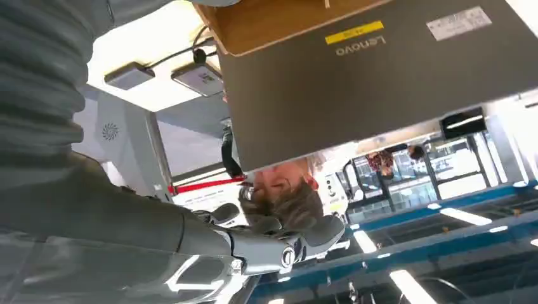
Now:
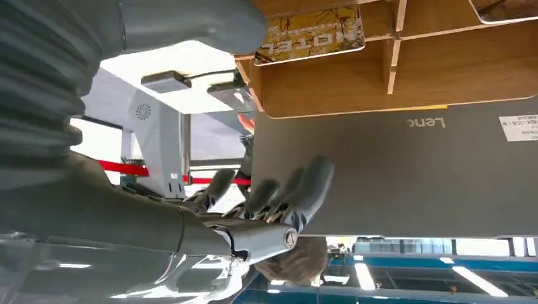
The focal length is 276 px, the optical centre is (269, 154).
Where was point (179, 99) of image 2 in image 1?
[146, 94]
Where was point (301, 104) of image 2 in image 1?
[258, 36]
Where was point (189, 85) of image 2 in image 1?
[152, 75]
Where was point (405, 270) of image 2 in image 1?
[400, 226]
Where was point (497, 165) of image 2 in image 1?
[433, 61]
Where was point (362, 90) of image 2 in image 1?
[305, 11]
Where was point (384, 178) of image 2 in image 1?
[345, 96]
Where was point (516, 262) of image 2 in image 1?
[492, 191]
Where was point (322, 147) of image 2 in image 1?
[287, 85]
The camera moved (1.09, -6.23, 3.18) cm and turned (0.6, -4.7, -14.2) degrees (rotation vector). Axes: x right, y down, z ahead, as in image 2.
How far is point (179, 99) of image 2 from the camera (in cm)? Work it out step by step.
Match in image 1: (146, 94)
Lens distortion: small
Corrected for the turn = (146, 94) rotated by (-0.6, 4.7, 14.2) degrees = (190, 74)
Shift in y = 74 − 99 = -25 px
Pixels from centre = 74 − 154 = -80 px
Depth = (focal length × move down − pixels from centre × move ahead) / shift = (276 × (-6.23) − (-80) × 3.18) / (-25) = (-1719.48 − (-254.4)) / (-25) = -1465.08 / (-25) = 58.6 cm
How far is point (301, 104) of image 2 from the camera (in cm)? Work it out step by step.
Match in image 1: (258, 36)
Lens distortion: small
Corrected for the turn = (258, 36) rotated by (-0.6, 4.7, 14.2) degrees = (309, 43)
Shift in y = 43 − 104 = -61 px
Pixels from centre = 43 − 154 = -111 px
Depth = (focal length × move down − pixels from centre × move ahead) / shift = (276 × (-6.23) − (-111) × 3.18) / (-61) = (-1719.48 − (-352.98)) / (-61) = -1366.5 / (-61) = 22.4 cm
